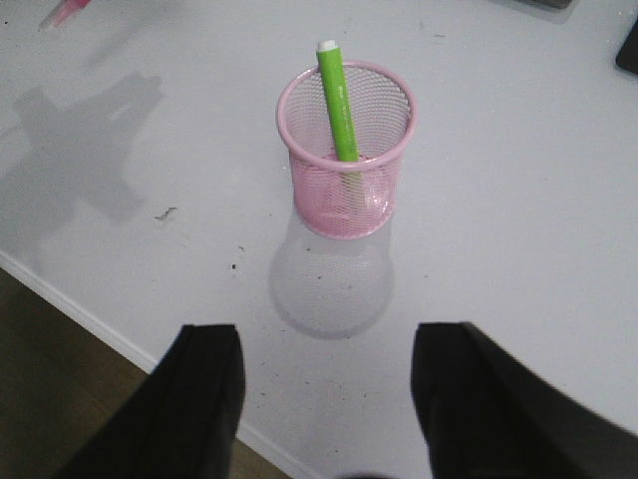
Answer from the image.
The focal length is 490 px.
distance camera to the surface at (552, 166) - 40.7cm
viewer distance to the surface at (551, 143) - 41.8cm
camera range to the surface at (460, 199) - 39.4cm
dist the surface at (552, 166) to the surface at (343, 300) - 20.9cm
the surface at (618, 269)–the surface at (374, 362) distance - 19.2cm
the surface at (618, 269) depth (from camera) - 36.0cm
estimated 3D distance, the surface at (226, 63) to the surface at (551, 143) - 30.5cm
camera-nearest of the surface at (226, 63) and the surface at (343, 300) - the surface at (343, 300)
